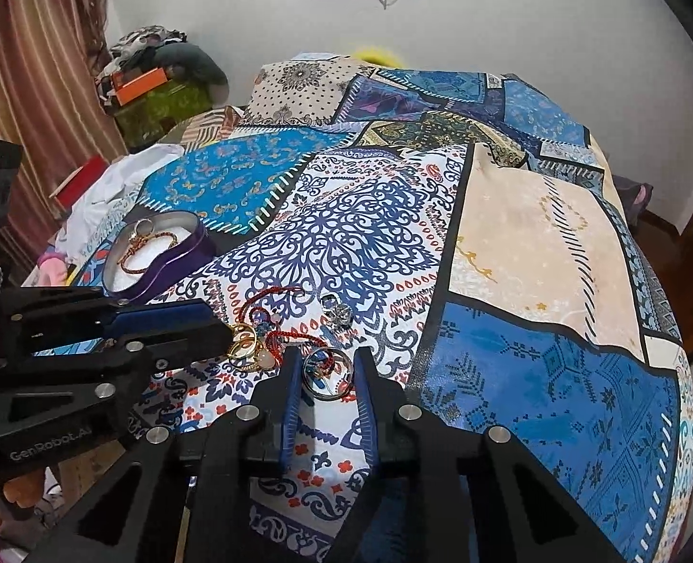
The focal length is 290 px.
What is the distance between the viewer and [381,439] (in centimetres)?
7.1

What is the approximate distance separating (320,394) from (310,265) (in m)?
0.069

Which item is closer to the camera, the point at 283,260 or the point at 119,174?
the point at 283,260

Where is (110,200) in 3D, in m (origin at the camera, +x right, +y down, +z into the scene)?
(-0.630, -0.224, 0.585)

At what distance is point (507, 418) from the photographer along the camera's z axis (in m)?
0.099

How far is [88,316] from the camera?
0.098 metres

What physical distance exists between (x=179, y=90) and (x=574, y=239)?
5.851ft

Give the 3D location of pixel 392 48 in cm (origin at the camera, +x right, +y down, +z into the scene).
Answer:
(23.6, -106.5, 103.6)

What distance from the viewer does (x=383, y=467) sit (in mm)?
65

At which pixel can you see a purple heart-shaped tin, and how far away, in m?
(199, 236), 0.211 m

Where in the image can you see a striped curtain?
(22,64)

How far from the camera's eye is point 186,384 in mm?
117

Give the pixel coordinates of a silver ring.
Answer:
(328, 387)

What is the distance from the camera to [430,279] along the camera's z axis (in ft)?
0.497

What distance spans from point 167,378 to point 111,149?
1.918 m

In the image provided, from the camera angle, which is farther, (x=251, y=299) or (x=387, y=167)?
(x=387, y=167)

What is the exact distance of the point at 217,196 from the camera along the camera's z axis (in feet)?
0.931

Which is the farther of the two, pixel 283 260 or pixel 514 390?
pixel 283 260

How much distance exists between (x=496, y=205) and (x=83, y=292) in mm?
284

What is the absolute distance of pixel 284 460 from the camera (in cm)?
6.5
